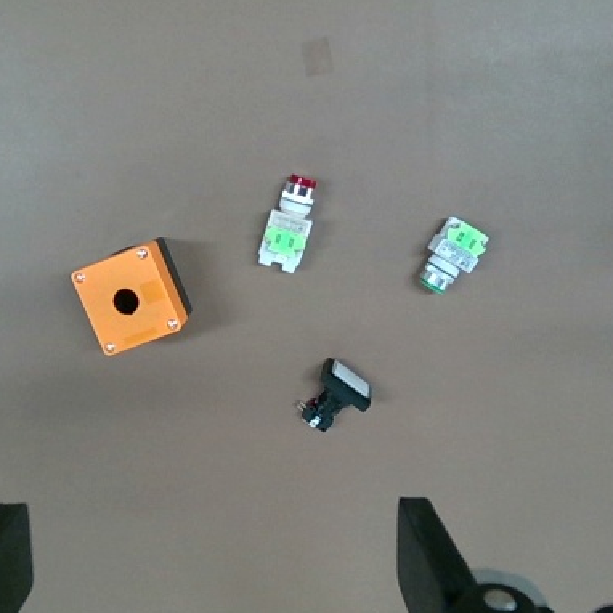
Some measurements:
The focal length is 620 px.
> How much should the end effector move right or left, up or down, and forward or back to get to the orange box at x=132, y=296? Answer in a sentence.
Go 3.7 inches to the left, 0.7 inches up and 14.2 inches forward.
